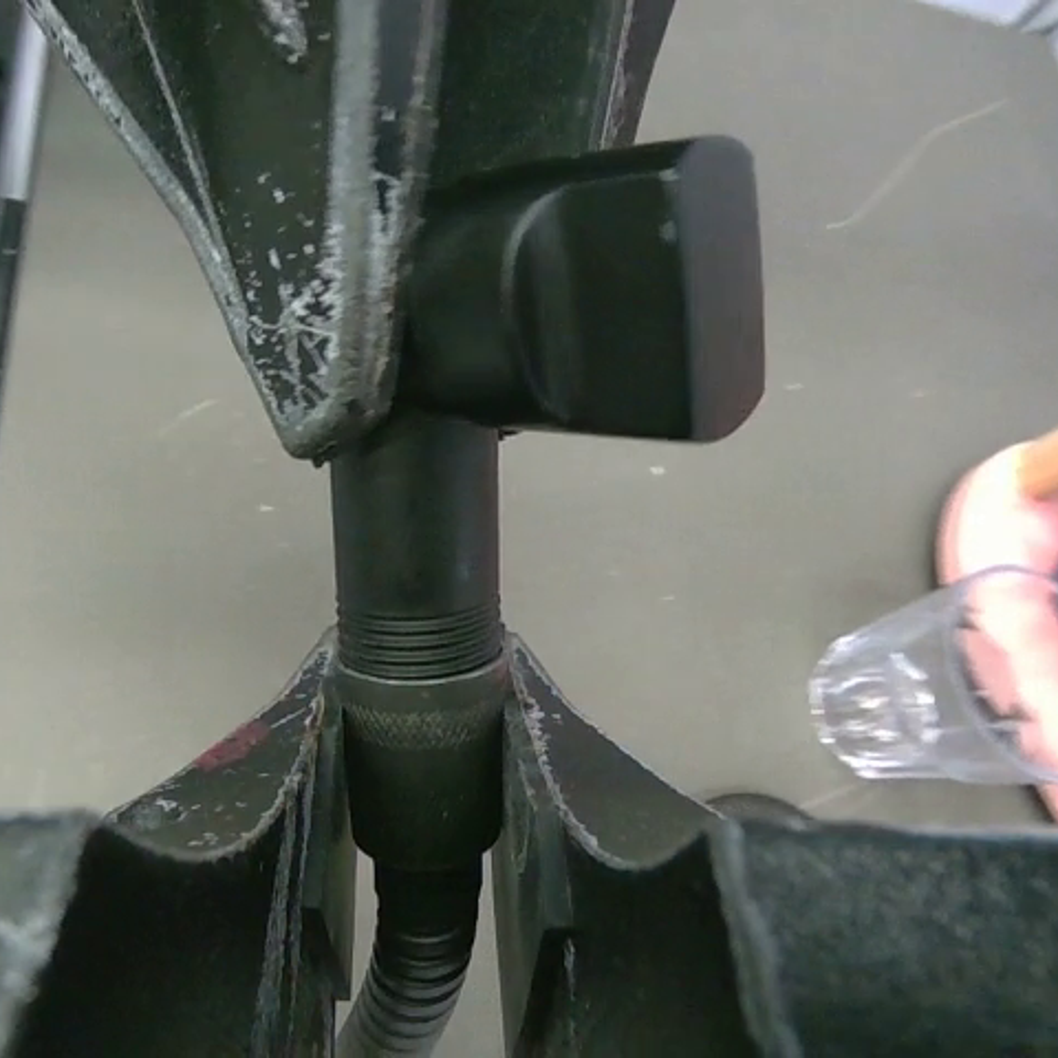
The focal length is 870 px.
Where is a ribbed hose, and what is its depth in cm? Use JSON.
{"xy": [404, 1003], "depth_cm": 11.6}
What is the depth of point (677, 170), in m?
0.066
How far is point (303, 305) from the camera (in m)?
0.082
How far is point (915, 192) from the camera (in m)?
0.553
